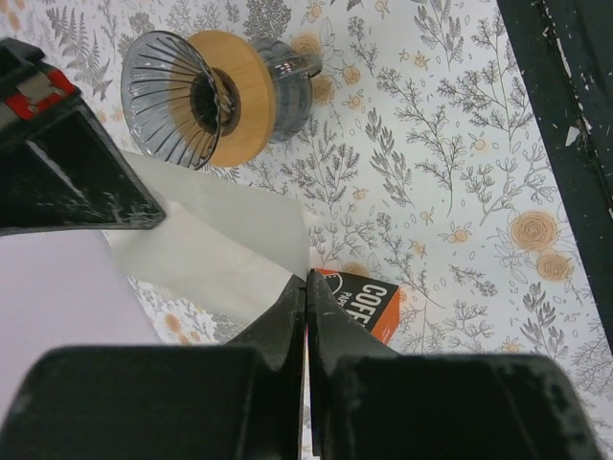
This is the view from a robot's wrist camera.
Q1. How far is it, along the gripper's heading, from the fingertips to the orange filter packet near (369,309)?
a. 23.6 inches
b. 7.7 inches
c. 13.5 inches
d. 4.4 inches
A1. d

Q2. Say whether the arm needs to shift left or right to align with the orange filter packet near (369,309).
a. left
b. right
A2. b

